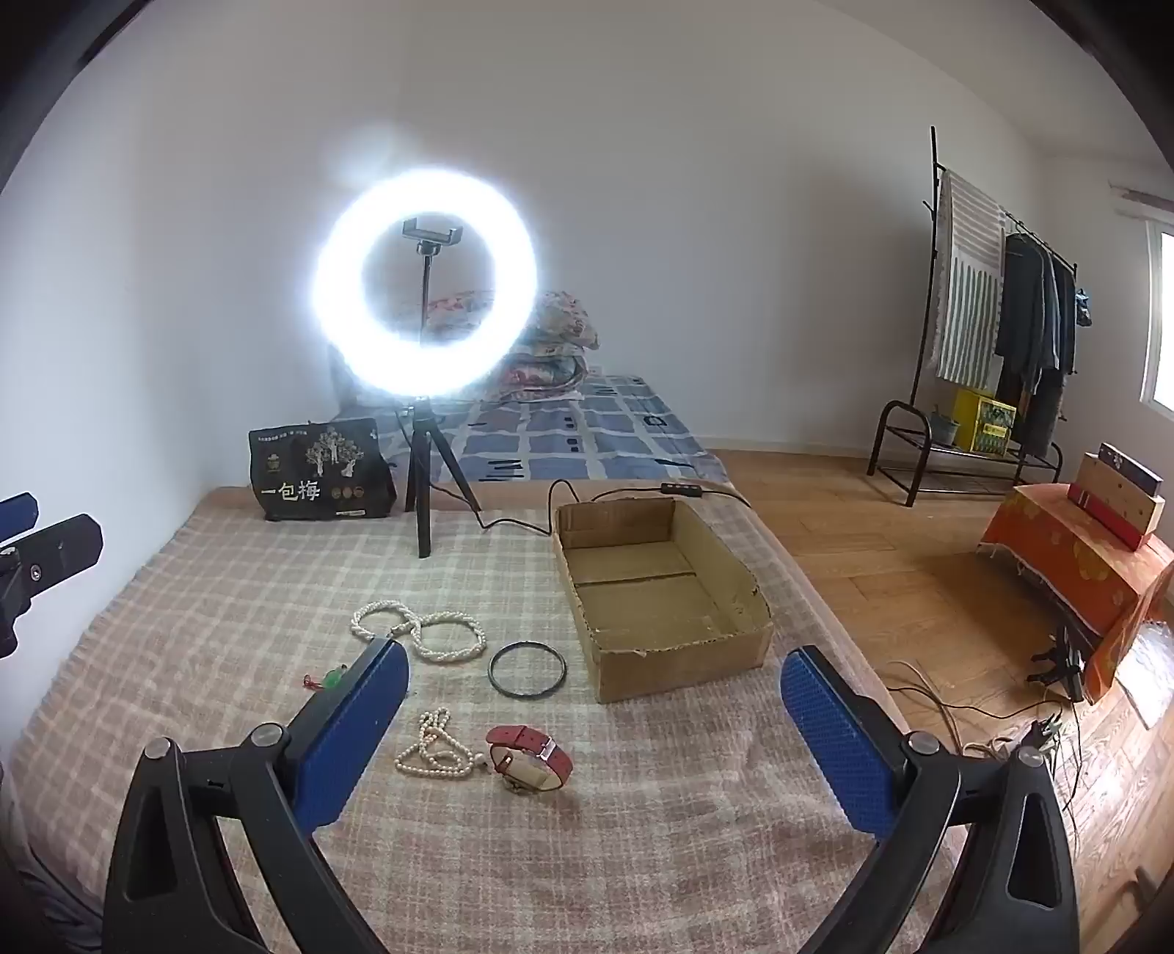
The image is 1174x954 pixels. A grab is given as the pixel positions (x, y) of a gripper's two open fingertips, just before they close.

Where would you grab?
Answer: [[474, 743], [588, 775]]

